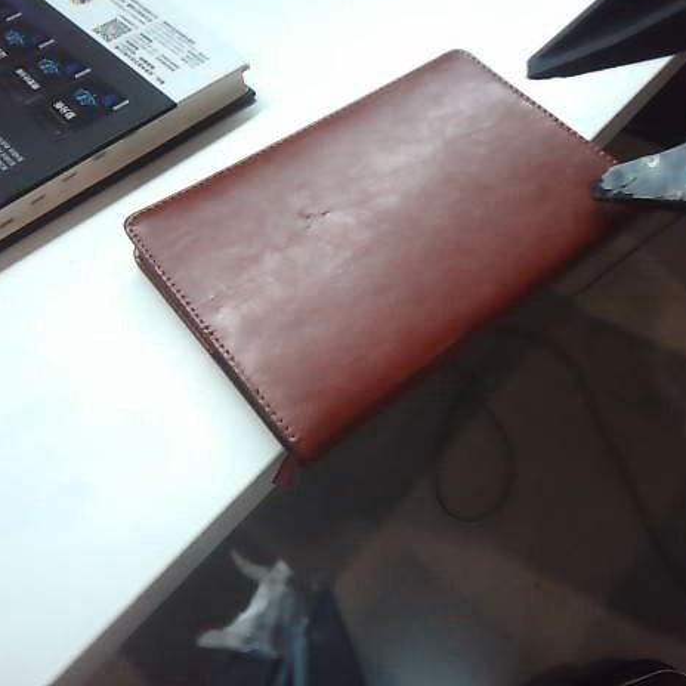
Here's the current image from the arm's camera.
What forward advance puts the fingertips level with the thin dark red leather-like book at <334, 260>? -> 21.7 centimetres more.
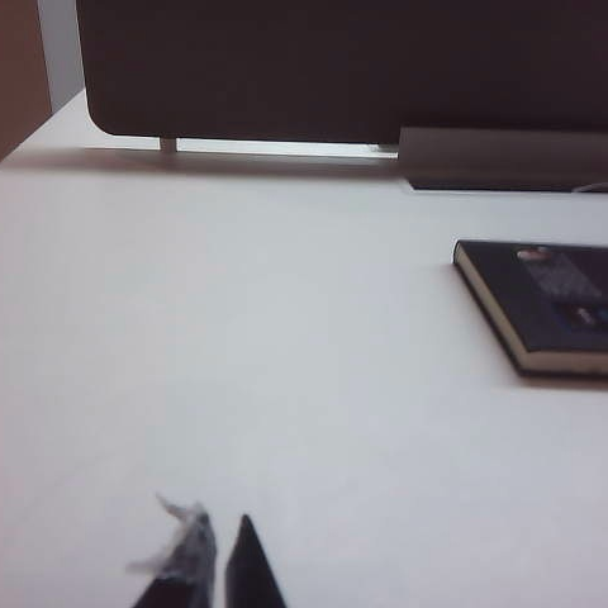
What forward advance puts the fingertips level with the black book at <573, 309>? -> 30.8 centimetres more.
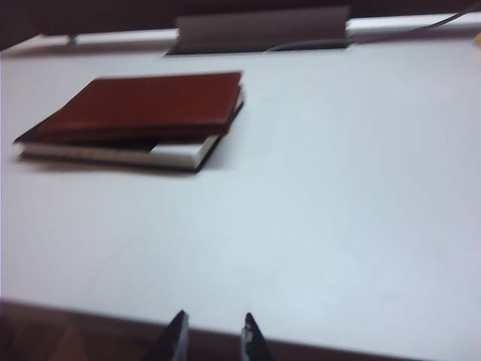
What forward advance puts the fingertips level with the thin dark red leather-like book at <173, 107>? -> 31.7 centimetres more.
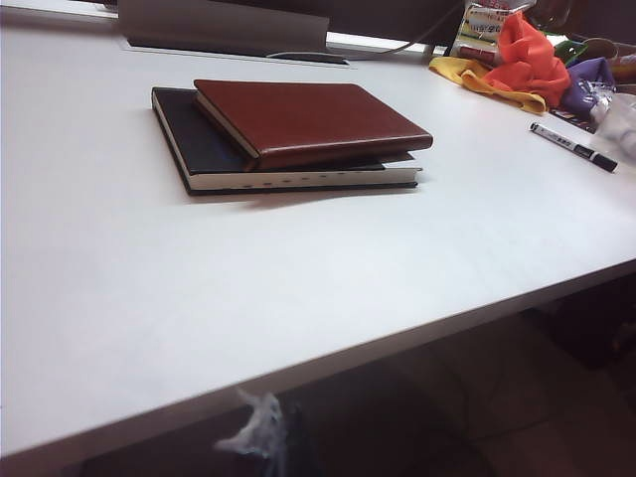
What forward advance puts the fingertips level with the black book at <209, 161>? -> 30.1 centimetres more.
